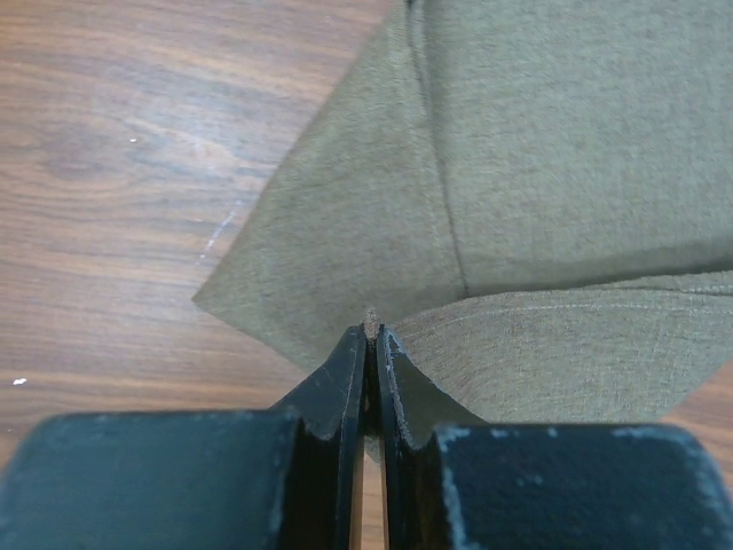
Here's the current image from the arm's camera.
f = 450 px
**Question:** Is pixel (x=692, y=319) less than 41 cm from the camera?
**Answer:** yes

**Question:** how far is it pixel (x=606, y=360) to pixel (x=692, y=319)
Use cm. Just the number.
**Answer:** 4.9

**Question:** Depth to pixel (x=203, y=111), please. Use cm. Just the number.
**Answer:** 23.8

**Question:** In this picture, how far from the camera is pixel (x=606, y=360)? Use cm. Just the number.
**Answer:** 24.8

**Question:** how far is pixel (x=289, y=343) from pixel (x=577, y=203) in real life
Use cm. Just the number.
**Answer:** 17.4

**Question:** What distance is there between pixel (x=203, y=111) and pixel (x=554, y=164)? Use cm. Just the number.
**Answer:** 18.7

